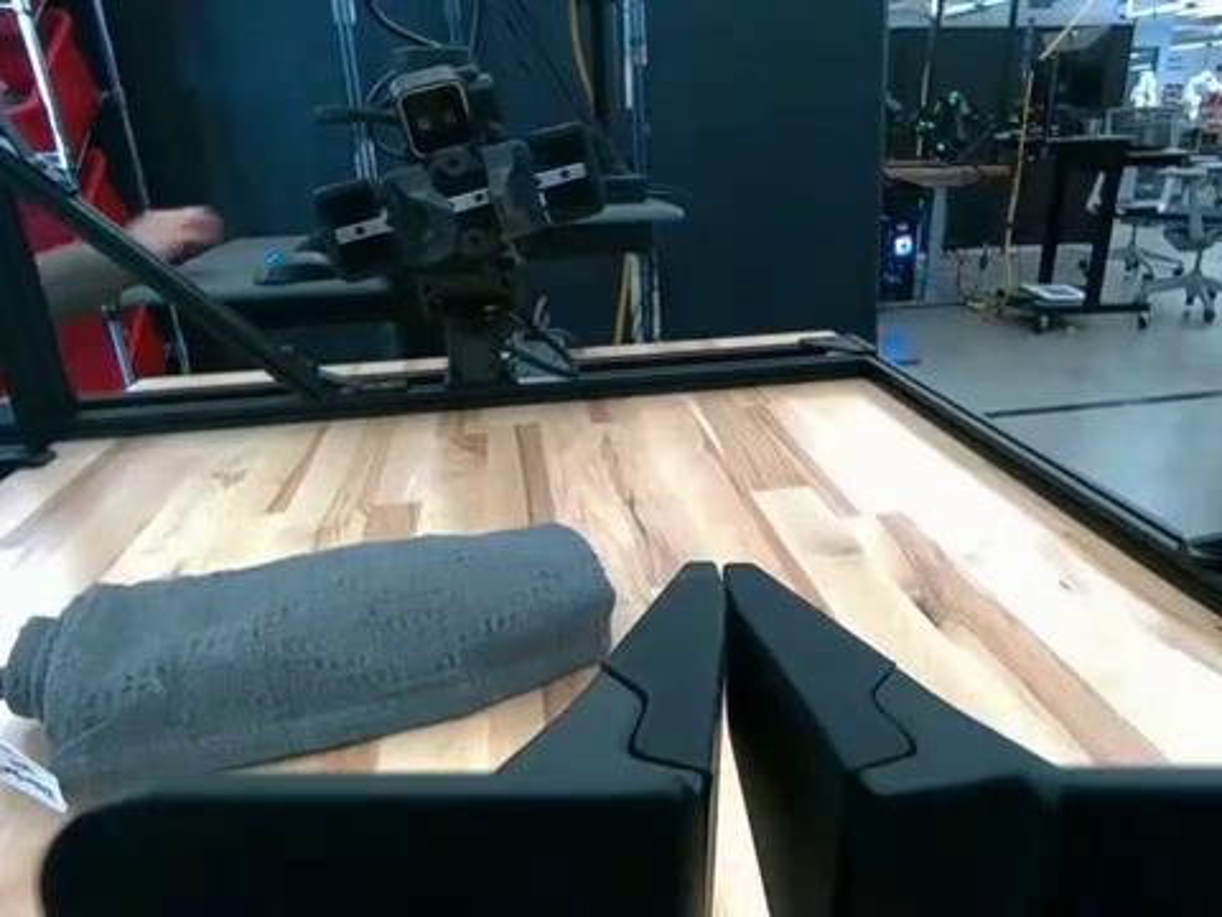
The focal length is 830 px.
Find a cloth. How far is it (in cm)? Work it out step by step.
Pixel: (322, 650)
Opposite edges: (10, 708), (609, 587)
Span in pixels = √((609 − 10)² + (708 − 587)²) = 611 px
True span ≈ 24.3 cm
Depth = focal length × true span ÷ span in pixels = 830 × 24.3 ÷ 611 = 33.0 cm
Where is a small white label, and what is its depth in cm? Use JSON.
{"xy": [16, 767], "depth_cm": 32.1}
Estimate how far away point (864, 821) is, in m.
0.057
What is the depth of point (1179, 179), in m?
4.656
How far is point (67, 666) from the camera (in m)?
0.317
